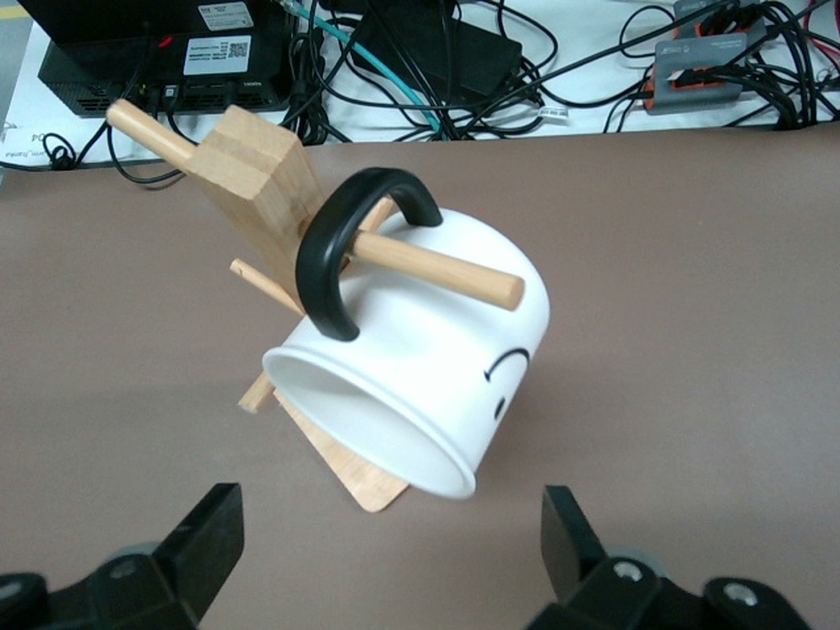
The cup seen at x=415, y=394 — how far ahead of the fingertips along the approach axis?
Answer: I'd say 0.011 m.
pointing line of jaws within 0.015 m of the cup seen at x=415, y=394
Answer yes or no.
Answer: no
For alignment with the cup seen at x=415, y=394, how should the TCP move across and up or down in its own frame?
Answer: Move 0.007 m to the right and 0.037 m up.
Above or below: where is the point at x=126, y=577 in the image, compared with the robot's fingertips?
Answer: The point at x=126, y=577 appears below the robot's fingertips in the image.
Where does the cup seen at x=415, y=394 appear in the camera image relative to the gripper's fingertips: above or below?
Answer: The cup seen at x=415, y=394 appears above the gripper's fingertips in the camera image.
